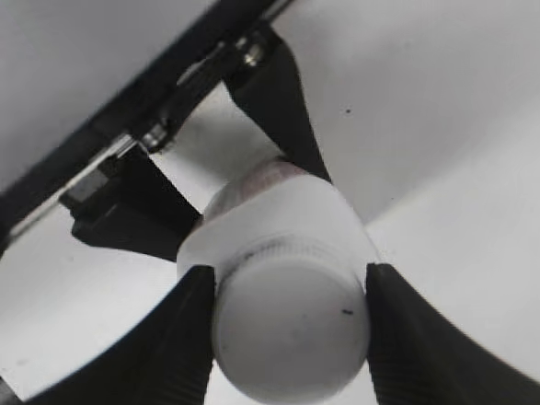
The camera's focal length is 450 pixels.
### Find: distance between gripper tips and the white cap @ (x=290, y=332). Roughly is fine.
Approx. 13 mm

